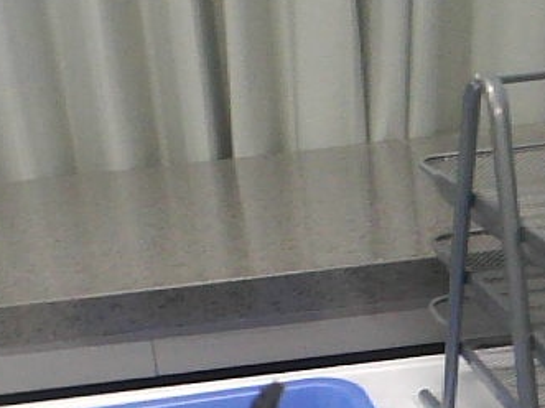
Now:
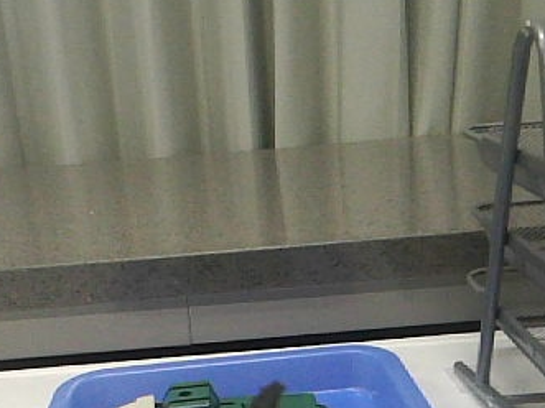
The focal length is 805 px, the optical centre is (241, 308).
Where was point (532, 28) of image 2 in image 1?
[481, 81]
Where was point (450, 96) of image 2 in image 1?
[405, 99]
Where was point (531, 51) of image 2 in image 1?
[481, 103]
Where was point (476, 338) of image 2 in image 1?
[440, 362]
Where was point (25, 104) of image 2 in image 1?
out of view
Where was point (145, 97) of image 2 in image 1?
[100, 108]
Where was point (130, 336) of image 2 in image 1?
[95, 370]
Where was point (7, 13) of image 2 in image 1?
out of view
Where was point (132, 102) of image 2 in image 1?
[87, 113]
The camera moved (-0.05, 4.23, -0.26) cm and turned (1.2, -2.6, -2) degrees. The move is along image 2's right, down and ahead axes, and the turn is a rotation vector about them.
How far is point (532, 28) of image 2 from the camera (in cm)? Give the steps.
Match in image 1: (481, 81)
Lens distortion: small
Without the rotation = (481, 81) rotated by (-1.2, 2.6, 2) degrees = (527, 105)
Shift in y = 105 - 28 = 77 px
Pixels from centre = 105 - 308 = -203 px
Depth = (focal length * move down - pixels from centre * move ahead) / shift = (805 * 4.23 - (-203) * (-0.26)) / 77 = (3405.15 - 52.78) / 77 = 3352.37 / 77 = 43.5 cm
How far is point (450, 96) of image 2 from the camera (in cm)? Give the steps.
Match in image 1: (405, 99)
Lens distortion: small
Without the rotation = (405, 99) rotated by (-1.2, 2.6, 2) degrees = (449, 121)
Shift in y = 121 - 96 = 25 px
Pixels from centre = 121 - 308 = -187 px
Depth = (focal length * move down - pixels from centre * move ahead) / shift = (805 * 4.23 - (-187) * (-0.26)) / 25 = (3405.15 - 48.62) / 25 = 3356.53 / 25 = 134.3 cm
